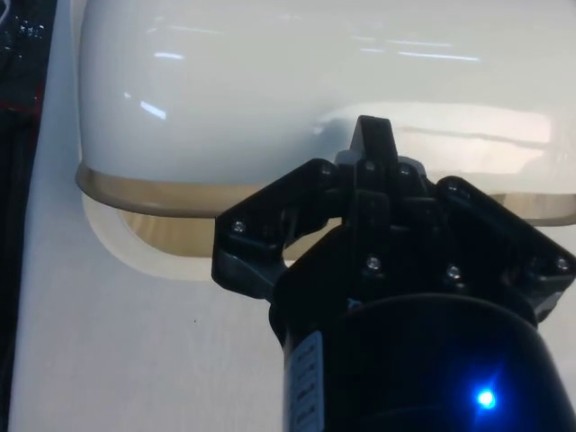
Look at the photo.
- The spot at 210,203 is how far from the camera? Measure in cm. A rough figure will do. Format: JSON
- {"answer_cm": 29}
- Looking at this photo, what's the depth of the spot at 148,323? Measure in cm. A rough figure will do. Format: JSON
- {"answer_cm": 61}
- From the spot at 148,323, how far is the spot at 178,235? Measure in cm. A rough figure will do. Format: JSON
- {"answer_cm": 18}
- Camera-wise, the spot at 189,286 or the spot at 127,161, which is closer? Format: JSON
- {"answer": "spot at 127,161"}
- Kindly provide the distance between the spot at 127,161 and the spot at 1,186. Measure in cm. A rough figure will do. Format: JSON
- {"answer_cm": 114}
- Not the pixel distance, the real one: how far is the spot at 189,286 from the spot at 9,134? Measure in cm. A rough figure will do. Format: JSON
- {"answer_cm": 85}
